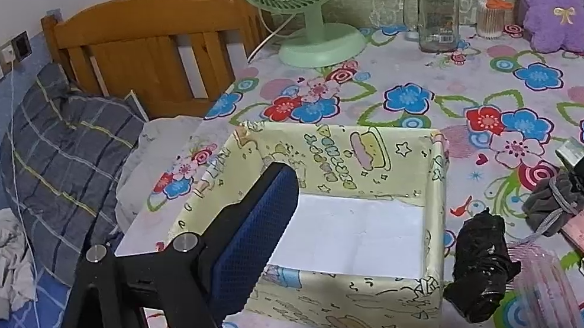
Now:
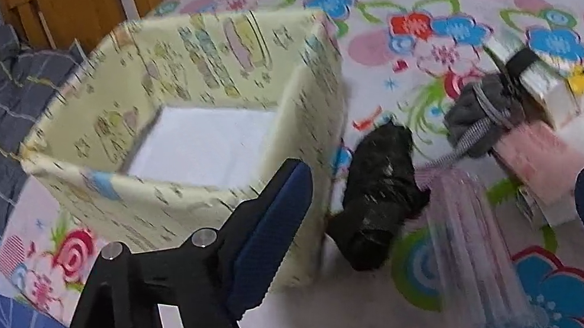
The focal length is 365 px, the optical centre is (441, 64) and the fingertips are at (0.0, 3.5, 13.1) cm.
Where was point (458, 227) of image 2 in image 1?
[544, 288]
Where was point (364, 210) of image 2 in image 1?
[484, 281]
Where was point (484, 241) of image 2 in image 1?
[562, 297]
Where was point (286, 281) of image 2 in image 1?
out of view
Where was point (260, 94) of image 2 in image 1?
[376, 189]
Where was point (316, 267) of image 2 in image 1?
[439, 322]
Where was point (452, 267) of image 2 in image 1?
[539, 316]
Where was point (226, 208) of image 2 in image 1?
[412, 292]
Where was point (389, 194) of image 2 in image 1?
[496, 268]
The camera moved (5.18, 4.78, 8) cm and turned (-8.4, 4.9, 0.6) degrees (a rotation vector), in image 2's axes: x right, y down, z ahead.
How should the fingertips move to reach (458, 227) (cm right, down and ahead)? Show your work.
Match in image 1: (544, 288)
Lens distortion: too large to triangulate
Depth by eye: about 19.6 cm
Right of the camera: about 1.0 cm
Down from the camera: about 9.4 cm
From the fingertips = (right, down, depth) - fingertips = (1.0, 9.4, 19.6) - (0.0, 3.5, 13.1) = (1.0, 5.9, 6.5) cm
If I closed now, would that point be between the fingertips? no
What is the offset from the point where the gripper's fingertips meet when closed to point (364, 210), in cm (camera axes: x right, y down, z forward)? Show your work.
Match in image 1: (484, 281)
Lens distortion: too large to triangulate
Depth by eye: about 17.6 cm
Right of the camera: about -4.0 cm
Down from the camera: about 7.6 cm
From the fingertips = (right, down, depth) - fingertips = (-4.0, 7.6, 17.6) - (0.0, 3.5, 13.1) = (-4.0, 4.1, 4.5) cm
If I closed now, would that point be between the fingertips? no
